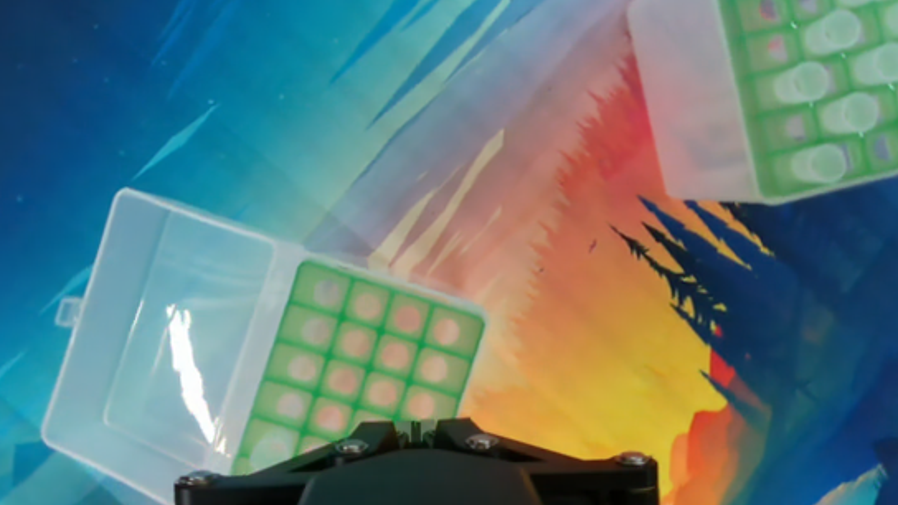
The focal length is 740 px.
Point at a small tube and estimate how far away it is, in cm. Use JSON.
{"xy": [801, 84], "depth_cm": 31.2}
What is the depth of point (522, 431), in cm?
45.7
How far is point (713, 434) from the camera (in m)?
0.459
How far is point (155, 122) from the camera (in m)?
0.447
